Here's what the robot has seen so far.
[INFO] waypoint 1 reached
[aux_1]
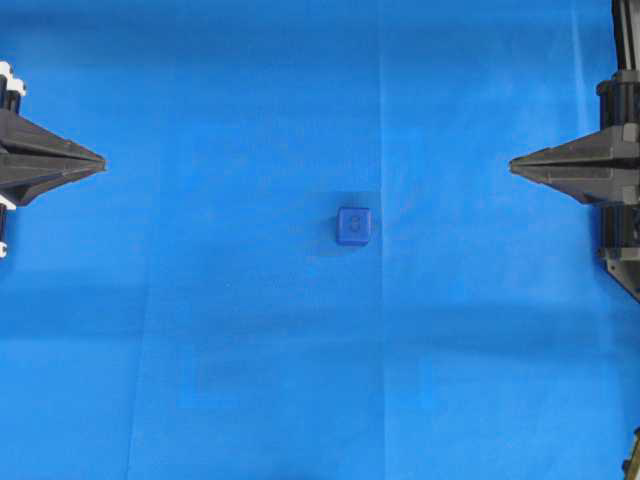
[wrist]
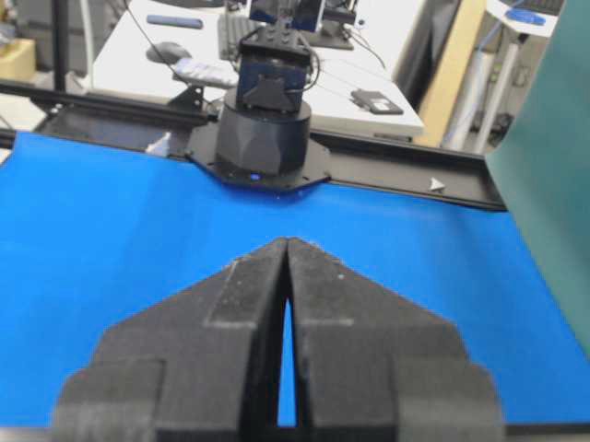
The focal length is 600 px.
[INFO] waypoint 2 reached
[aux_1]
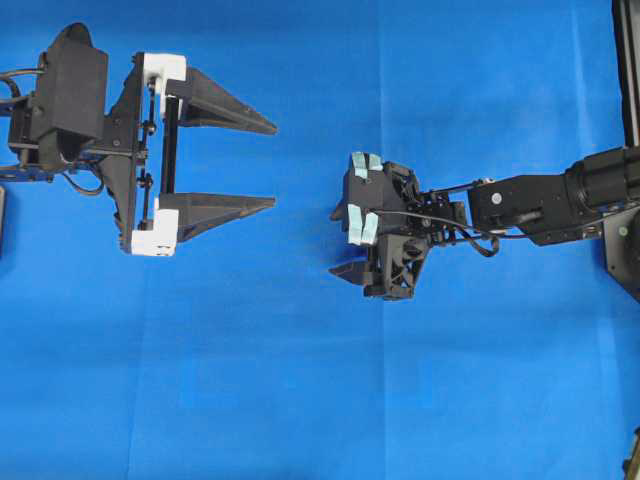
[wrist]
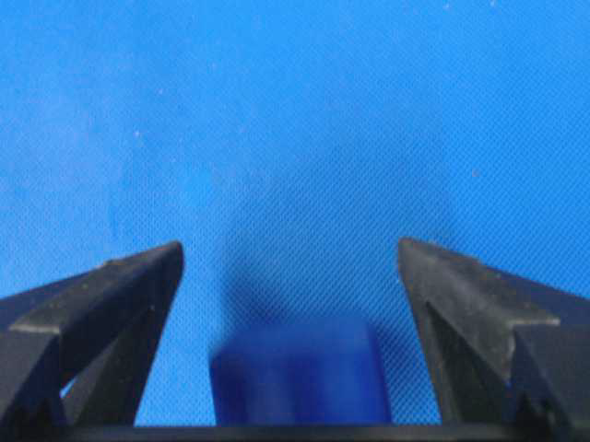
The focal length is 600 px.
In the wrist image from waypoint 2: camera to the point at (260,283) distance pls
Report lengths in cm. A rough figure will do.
19 cm.
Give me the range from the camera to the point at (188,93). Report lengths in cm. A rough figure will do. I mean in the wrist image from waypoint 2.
20 cm.
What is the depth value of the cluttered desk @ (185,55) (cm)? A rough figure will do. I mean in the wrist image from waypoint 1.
119 cm.
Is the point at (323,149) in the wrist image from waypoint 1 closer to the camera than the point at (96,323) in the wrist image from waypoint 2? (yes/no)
No.
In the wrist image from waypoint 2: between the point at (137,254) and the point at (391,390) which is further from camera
The point at (391,390).
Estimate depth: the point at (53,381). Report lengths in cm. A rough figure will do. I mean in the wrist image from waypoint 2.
9 cm.
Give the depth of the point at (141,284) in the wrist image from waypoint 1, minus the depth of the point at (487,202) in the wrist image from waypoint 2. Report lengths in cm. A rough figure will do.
39 cm.
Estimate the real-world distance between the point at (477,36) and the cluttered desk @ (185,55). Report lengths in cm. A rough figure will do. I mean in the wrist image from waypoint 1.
157 cm.
